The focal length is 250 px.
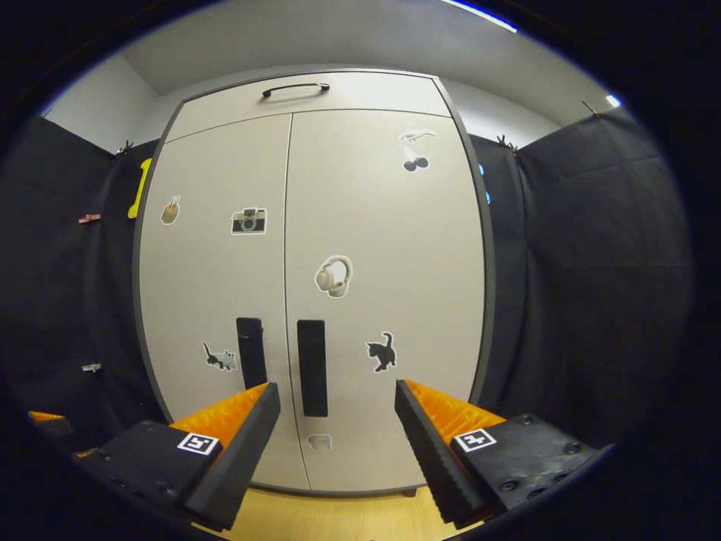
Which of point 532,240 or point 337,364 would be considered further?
point 532,240

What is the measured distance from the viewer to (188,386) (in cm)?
26.8

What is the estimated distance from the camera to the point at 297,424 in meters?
0.28

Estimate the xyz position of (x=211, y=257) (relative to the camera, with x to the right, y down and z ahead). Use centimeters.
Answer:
(-19.8, -2.1, 27.6)

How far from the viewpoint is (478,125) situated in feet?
2.94

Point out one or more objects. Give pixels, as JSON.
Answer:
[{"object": "dark horizontal handle", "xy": [295, 89]}]

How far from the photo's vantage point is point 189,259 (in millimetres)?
274

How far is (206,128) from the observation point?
275 millimetres

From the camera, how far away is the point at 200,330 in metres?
0.27

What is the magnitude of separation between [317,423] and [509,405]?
40.71 inches

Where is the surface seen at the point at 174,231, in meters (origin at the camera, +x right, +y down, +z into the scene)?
(-0.272, -0.068, 0.272)

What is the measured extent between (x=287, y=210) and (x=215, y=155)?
6.71 inches

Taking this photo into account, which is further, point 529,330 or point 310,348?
point 529,330

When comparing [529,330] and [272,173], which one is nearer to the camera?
[272,173]

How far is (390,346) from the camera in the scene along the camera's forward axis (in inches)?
11.32

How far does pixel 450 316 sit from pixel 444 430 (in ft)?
0.74

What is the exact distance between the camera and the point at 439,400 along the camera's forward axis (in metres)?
0.11

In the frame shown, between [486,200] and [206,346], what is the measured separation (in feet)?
1.51
